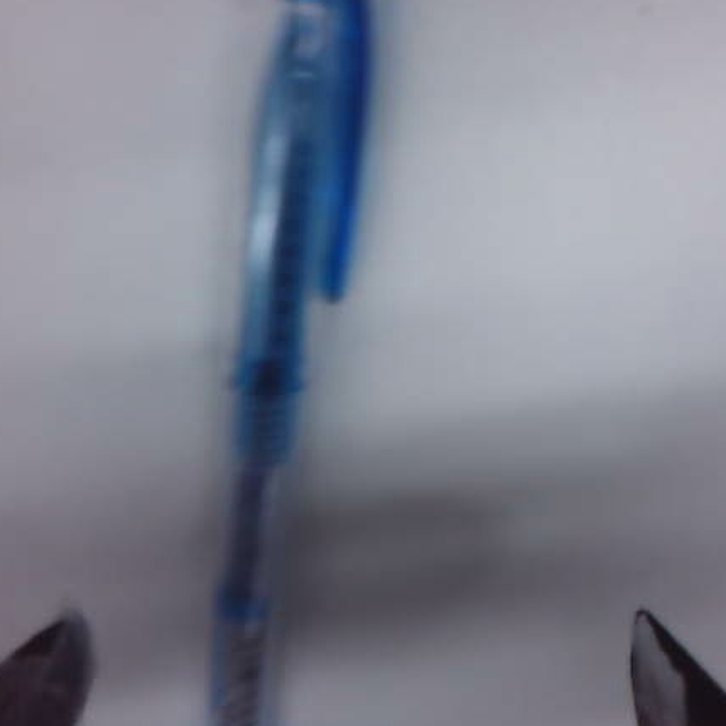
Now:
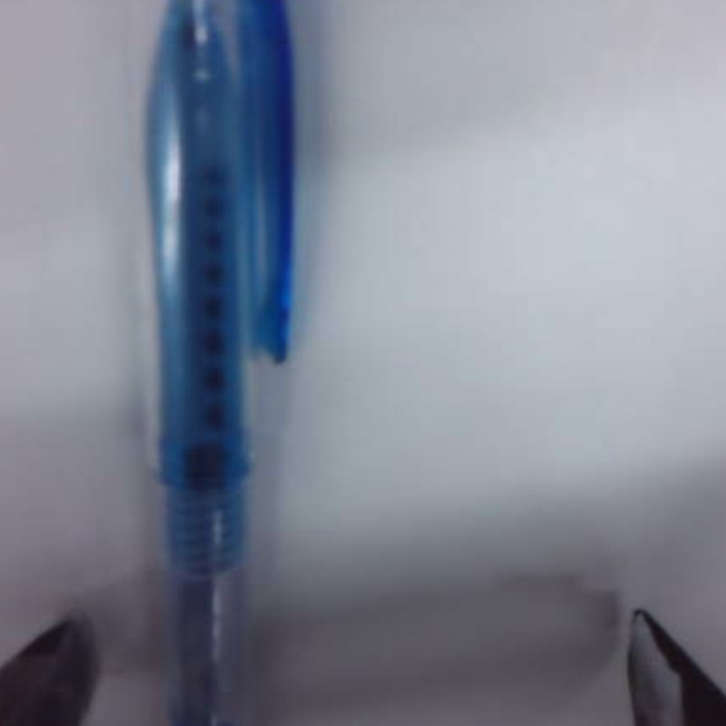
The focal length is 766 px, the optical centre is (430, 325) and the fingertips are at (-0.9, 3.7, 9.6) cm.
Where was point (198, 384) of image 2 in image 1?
[271, 312]
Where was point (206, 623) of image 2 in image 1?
[256, 510]
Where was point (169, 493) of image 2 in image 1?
[238, 398]
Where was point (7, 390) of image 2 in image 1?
[107, 325]
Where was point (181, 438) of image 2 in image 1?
[253, 354]
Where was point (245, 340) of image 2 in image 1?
[312, 279]
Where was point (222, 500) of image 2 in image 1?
[279, 408]
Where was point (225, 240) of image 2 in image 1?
[302, 197]
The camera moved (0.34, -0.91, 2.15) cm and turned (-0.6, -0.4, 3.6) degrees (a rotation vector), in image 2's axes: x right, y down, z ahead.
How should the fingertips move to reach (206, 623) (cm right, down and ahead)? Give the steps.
Match in image 1: (256, 510)
Lens distortion: small
Corrected for the turn = (256, 510) rotated by (0.6, 0.4, -3.6) degrees = (274, 512)
Shift in y = 512 - 623 = -111 px
Pixels from centre = 512 - 325 = 187 px
Depth = (focal length * move down - pixels from centre * move ahead) / shift = (766 * (-0.91) - 187 * 2.15) / (-111) = (-697.06 - 402.05) / (-111) = -1099.11 / (-111) = 9.9 cm
Right of the camera = (x - centre x) * depth / focal length = (206 - 430) * 9.9 / 766 = -2.9 cm
Down from the camera = (y - centre y) * depth / focal length = (623 - 325) * 9.9 / 766 = 3.9 cm
Offset = (right, down, depth) - fingertips = (-2.9, 3.9, 9.9) - (-0.9, 3.7, 9.6) = (-2.0, 0.2, 0.3) cm
Between the fingers? yes
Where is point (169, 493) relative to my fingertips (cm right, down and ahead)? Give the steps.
Match in image 1: (238, 398)
Lens distortion: small
Corrected for the turn = (238, 398) rotated by (0.6, 0.4, -3.6) degrees = (249, 402)
Shift in y = 402 - 493 = -91 px
Pixels from centre = 402 - 325 = 77 px
Depth = (focal length * move down - pixels from centre * move ahead) / shift = (766 * (-0.91) - 77 * 2.15) / (-91) = (-697.06 - 165.55) / (-91) = -862.61 / (-91) = 9.5 cm
Right of the camera = (x - centre x) * depth / focal length = (169 - 430) * 9.5 / 766 = -3.2 cm
Down from the camera = (y - centre y) * depth / focal length = (493 - 325) * 9.5 / 766 = 2.1 cm
Offset = (right, down, depth) - fingertips = (-3.2, 2.1, 9.5) - (-0.9, 3.7, 9.6) = (-2.3, -1.6, -0.1) cm
Between the fingers? maybe
